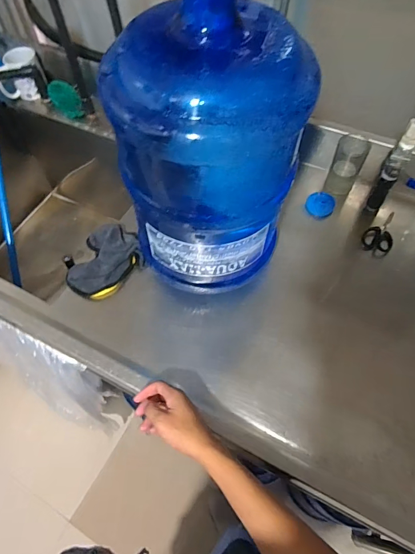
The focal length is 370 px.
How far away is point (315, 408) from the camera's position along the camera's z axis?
22.65 inches

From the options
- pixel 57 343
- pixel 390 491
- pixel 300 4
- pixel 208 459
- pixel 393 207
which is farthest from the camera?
pixel 393 207

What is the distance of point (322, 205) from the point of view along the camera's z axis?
0.754 m

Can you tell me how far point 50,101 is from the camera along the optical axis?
946mm

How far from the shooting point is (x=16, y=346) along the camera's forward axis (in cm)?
97.0

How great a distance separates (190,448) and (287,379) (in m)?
0.216

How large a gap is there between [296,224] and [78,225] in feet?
2.373

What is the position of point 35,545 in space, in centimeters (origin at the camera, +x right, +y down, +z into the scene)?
(-55.0, 85.5, 115.2)

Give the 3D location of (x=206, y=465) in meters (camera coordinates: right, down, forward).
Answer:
(-0.002, 0.230, 0.452)

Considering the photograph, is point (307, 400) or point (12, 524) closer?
point (307, 400)

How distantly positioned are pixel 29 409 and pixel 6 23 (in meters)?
1.287

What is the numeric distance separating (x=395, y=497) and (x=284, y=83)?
21.73 inches

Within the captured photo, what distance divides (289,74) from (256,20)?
6.5 centimetres

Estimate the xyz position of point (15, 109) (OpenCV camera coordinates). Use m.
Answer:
(-0.527, -0.455, 0.981)

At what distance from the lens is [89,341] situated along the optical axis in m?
0.614

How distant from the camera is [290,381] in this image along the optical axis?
0.606m

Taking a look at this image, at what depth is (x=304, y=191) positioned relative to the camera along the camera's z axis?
0.809 m

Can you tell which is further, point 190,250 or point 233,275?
point 233,275

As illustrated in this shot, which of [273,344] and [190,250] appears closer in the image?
[190,250]

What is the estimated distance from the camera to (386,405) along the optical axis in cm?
58.9

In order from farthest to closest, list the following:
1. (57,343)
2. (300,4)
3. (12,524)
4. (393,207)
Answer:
1. (12,524)
2. (393,207)
3. (300,4)
4. (57,343)

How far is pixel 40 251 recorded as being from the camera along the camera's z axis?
1139 millimetres

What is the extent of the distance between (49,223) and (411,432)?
1.104 m
